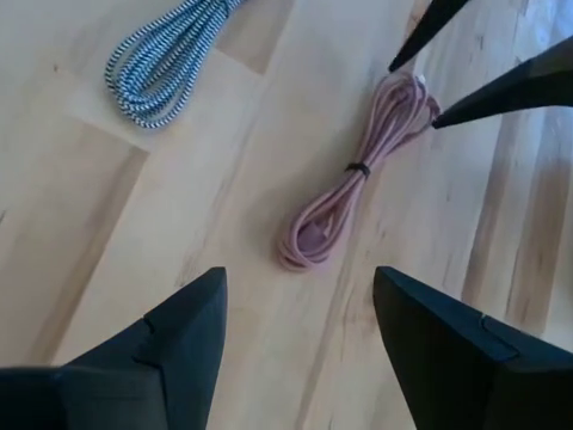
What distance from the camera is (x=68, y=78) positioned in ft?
0.591

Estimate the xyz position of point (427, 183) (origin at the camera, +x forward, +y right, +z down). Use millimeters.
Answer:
(265, 95, -21)

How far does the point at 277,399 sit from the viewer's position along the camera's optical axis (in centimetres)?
20.6

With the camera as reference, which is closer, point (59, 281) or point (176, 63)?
point (59, 281)

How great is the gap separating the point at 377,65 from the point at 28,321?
24.6 centimetres

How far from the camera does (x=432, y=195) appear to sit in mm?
266

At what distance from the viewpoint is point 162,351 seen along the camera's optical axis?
0.060m

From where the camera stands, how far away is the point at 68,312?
6.71 inches

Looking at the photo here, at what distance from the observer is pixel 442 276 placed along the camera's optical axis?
10.32 inches

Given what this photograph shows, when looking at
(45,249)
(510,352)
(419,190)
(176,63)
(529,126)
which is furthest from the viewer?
(529,126)

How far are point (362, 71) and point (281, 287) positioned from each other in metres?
0.148

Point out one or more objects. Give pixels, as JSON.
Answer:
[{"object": "striped cable", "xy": [160, 54]}]

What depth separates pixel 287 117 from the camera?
0.743 ft

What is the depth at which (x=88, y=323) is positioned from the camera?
0.569 feet

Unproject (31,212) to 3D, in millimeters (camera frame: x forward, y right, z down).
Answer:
(168, -115, -1)

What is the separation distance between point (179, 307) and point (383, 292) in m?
0.050

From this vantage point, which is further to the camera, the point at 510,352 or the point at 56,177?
the point at 56,177

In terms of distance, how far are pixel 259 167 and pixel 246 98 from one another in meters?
0.040
